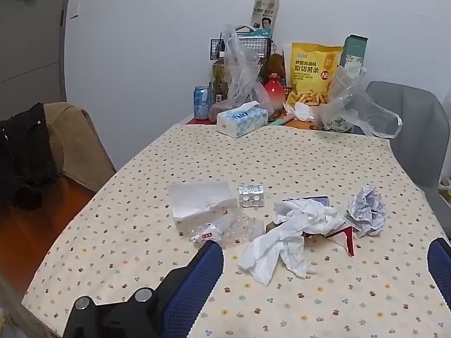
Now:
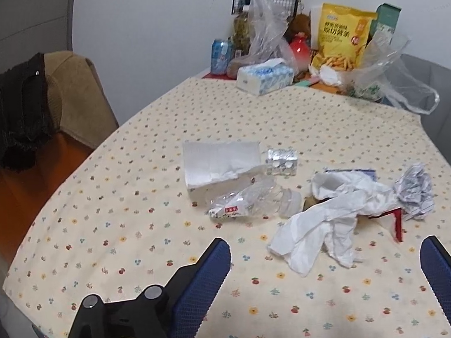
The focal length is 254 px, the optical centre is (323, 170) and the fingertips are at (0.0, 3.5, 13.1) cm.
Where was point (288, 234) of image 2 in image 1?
[251, 253]
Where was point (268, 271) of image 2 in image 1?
[237, 283]
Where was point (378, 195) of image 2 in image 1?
[327, 217]
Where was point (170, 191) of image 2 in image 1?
[161, 225]
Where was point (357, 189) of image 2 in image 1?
[303, 213]
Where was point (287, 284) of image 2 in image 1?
[252, 292]
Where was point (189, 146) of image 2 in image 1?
[174, 187]
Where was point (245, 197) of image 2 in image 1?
[217, 225]
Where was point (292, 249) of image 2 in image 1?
[254, 264]
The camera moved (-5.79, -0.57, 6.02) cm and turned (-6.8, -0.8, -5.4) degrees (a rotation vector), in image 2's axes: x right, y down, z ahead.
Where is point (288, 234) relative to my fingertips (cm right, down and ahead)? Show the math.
In image 1: (251, 253)
Lens distortion: too large to triangulate
Depth by eye: about 24.8 cm
Right of the camera: about -3.5 cm
Down from the camera: about 6.4 cm
From the fingertips = (right, down, depth) - fingertips = (-3.5, 6.4, 24.8) - (0.0, 3.5, 13.1) = (-3.5, 2.9, 11.7) cm
Between the fingers? no
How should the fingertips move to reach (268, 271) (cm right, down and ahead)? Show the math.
In image 1: (237, 283)
Lens distortion: too large to triangulate
Depth by eye: about 23.1 cm
Right of the camera: about -5.4 cm
Down from the camera: about 9.9 cm
From the fingertips = (right, down, depth) - fingertips = (-5.4, 9.9, 23.1) - (0.0, 3.5, 13.1) = (-5.4, 6.4, 10.0) cm
Between the fingers? no
